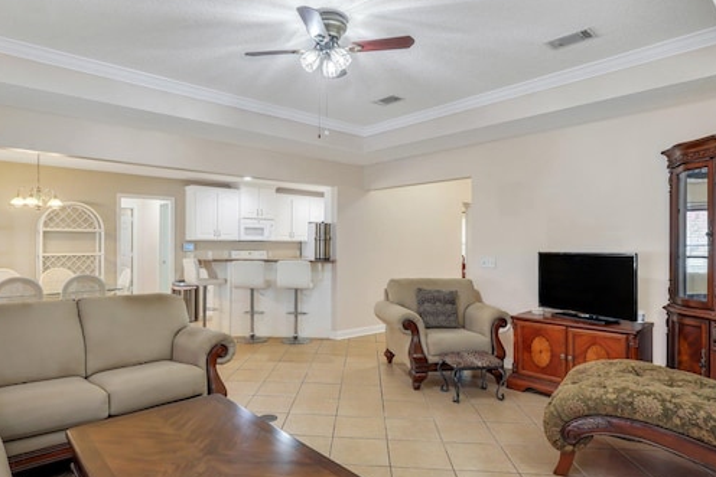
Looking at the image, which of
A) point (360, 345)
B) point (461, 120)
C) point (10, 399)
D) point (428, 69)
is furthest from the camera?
point (360, 345)

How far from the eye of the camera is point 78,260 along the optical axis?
672cm

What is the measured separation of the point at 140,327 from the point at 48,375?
66cm

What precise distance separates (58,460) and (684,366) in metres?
4.23

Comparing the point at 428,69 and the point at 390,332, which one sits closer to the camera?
the point at 428,69

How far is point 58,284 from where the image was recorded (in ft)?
16.9

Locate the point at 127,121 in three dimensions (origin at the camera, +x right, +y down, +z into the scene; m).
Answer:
(-2.16, -1.09, 3.97)

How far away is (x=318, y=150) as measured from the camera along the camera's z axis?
527 cm

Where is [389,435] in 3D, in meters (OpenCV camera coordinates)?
(0.22, 1.41, 3.02)

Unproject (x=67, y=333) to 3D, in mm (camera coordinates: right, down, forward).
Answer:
(-2019, 661, 2825)

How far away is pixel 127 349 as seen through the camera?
303 centimetres

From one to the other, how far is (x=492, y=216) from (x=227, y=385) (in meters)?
3.32

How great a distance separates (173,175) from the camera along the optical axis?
7.21 metres

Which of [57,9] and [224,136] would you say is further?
[224,136]

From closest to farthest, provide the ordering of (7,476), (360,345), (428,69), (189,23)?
(7,476) → (189,23) → (428,69) → (360,345)

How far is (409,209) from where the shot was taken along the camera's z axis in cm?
701

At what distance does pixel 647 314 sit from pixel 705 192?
3.67ft

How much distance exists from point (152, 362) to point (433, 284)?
2981mm

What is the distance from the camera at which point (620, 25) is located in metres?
3.03

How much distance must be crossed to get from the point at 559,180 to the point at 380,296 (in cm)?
315

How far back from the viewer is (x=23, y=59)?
3.08 m

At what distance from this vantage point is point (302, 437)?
2945 mm

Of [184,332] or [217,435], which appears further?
[184,332]
